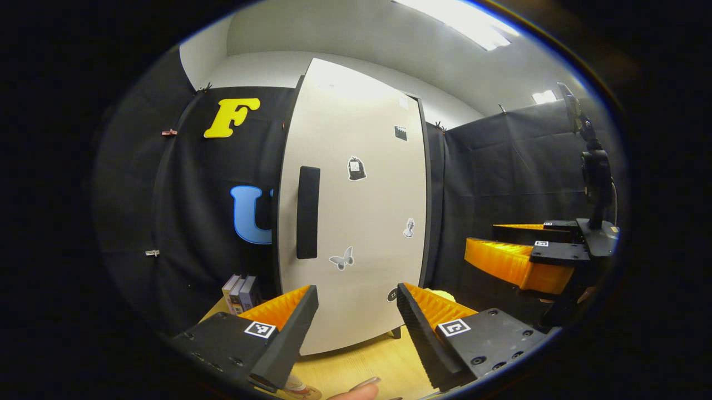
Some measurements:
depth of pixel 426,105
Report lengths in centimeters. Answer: roughly 125 cm
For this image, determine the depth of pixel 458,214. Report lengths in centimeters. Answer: roughly 116 cm
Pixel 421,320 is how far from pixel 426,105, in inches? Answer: roughly 66 in
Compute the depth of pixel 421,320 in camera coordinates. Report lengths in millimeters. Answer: roughly 80 mm
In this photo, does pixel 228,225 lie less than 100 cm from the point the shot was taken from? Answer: yes
